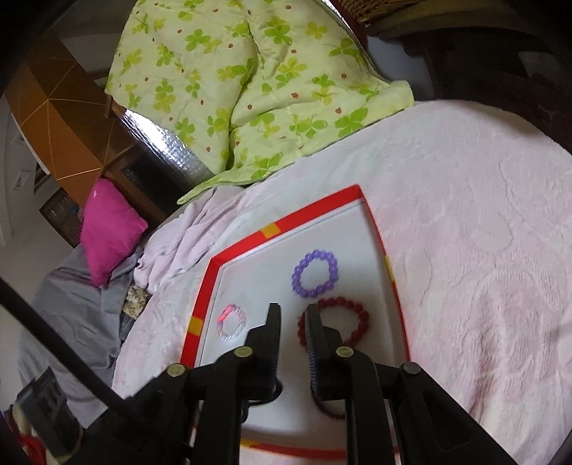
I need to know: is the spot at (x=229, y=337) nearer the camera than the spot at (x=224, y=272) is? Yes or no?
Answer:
yes
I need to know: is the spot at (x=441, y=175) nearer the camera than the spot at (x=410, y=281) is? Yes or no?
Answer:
no
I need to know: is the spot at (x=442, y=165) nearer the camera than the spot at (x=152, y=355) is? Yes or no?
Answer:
yes
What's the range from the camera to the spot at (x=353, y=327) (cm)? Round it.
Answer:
Looks like 18 cm.
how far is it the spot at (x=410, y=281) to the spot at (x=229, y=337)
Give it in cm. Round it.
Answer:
approx 22 cm
